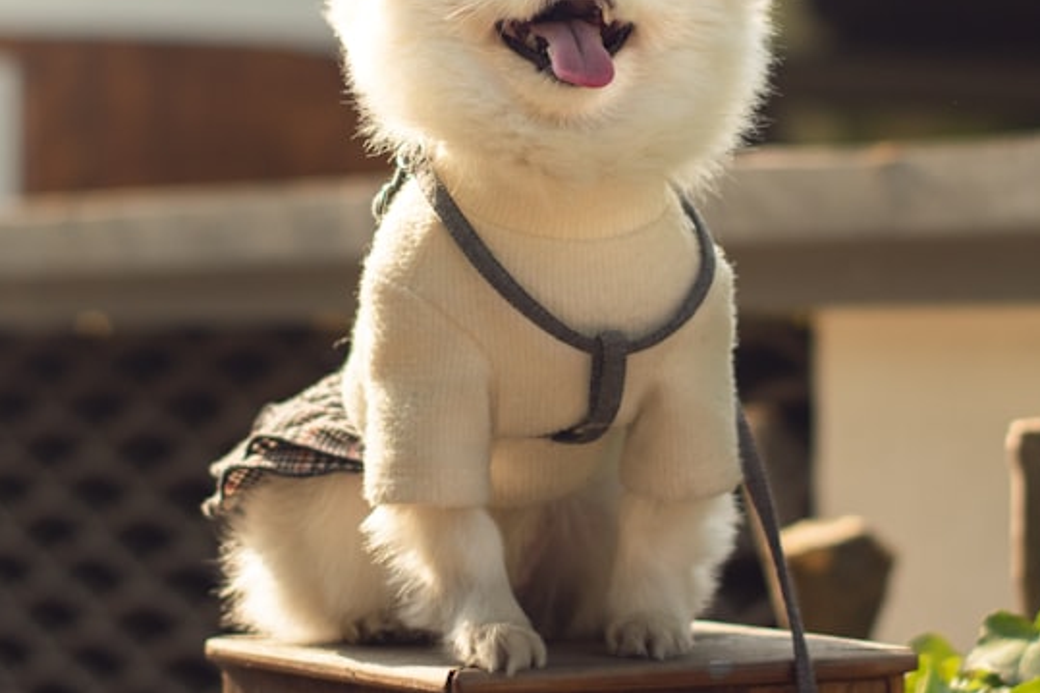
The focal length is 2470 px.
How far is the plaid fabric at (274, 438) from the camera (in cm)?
226.2
